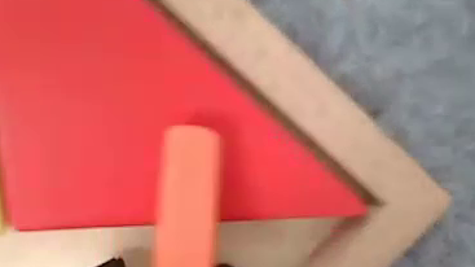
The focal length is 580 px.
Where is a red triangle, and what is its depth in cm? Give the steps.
Location: (91, 71)
Edge pixels: (5, 206), (176, 26)
Span in pixels = √((176 - 5)² + (206 - 26)²) = 248 px
Real span ≈ 4.5 cm
Distance from the camera = focal length × real span / span in pixels = 580 × 4.5 / 248 = 10.5 cm
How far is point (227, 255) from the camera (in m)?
0.120
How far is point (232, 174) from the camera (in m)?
0.106
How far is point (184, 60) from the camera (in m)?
0.101
